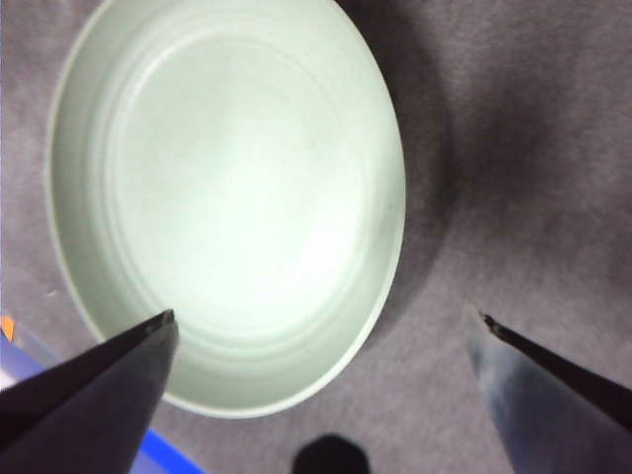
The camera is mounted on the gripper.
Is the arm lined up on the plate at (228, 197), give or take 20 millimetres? No.
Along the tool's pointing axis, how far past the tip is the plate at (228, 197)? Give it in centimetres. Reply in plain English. Ignoring sideways offset, the plate at (228, 197) is ahead of the fingertips along the gripper's pointing direction by 9.1 centimetres.
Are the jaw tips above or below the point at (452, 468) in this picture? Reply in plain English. The jaw tips appear above the point at (452, 468) in the picture.
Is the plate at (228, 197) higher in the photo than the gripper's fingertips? Yes.
